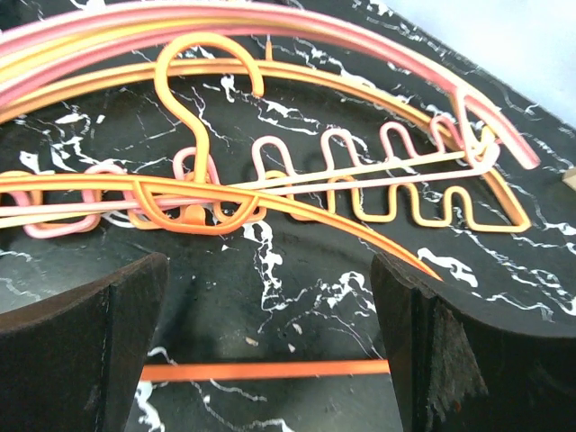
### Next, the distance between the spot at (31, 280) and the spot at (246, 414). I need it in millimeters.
Close to 132 millimeters.

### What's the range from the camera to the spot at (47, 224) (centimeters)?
About 18.0 centimeters from the camera.

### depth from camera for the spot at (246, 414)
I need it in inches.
It's 7.5 inches away.

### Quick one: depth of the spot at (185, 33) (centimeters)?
Somewhere near 21.2 centimeters.

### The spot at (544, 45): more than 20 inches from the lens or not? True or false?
False.

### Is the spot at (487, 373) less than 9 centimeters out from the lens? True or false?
True.

